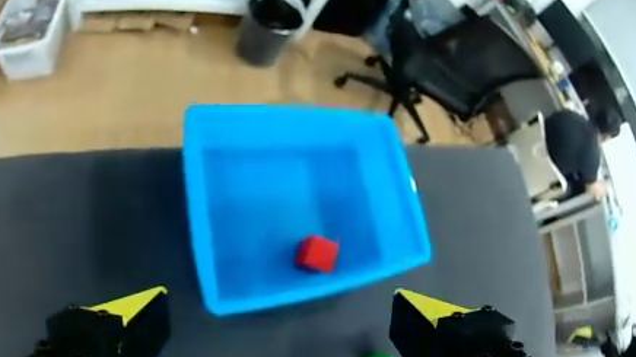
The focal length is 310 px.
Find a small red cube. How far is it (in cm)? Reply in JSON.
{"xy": [317, 254], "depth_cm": 28.7}
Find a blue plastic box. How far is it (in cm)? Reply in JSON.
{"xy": [277, 174], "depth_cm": 33.2}
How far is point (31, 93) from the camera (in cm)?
89.5
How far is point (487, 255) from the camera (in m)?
0.433
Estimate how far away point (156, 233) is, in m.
0.266
